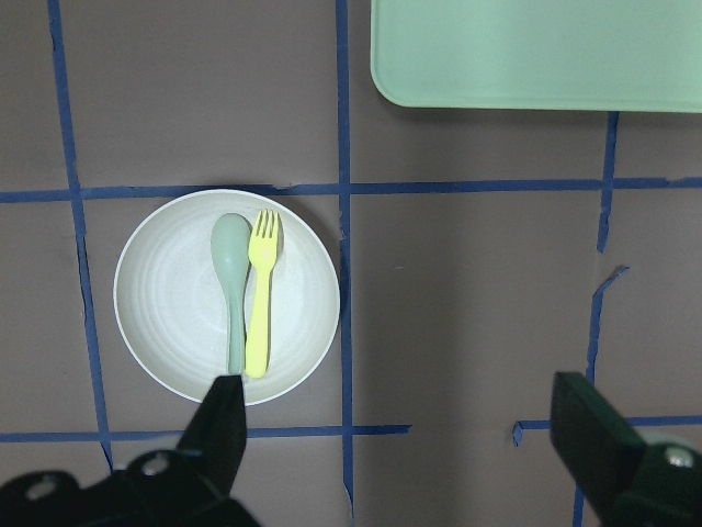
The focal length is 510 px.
| d(pixel x=354, y=159, pixel x=191, y=475) (centimetres) | 38.0 |
| Euclidean distance pixel x=668, y=195 to pixel x=478, y=146 (centimetres) | 18.2 |
| further back: pixel x=478, y=470 or pixel x=191, y=475 | pixel x=478, y=470 |
| pixel x=478, y=146 distance from viewpoint (centimetres) | 45.3 |
